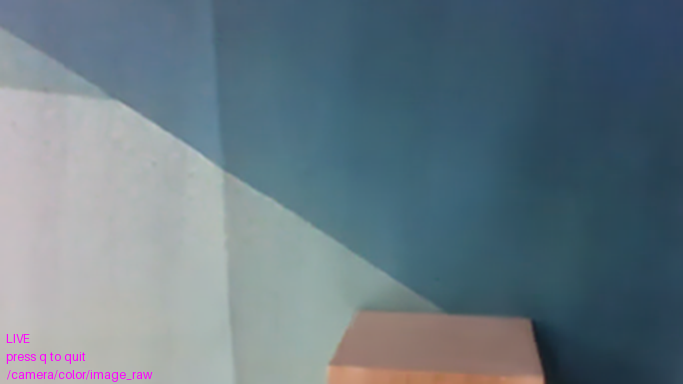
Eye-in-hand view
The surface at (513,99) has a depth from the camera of two hundred seventy-nine millimetres.
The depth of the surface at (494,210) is two hundred eighty-four millimetres.
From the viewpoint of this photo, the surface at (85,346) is three hundred ten millimetres away.
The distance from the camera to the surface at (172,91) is two hundred ninety-five millimetres.
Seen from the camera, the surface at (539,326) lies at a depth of two hundred eighty-seven millimetres.
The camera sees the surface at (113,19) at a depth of two hundred ninety-six millimetres.
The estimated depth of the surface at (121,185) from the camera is three hundred two millimetres.
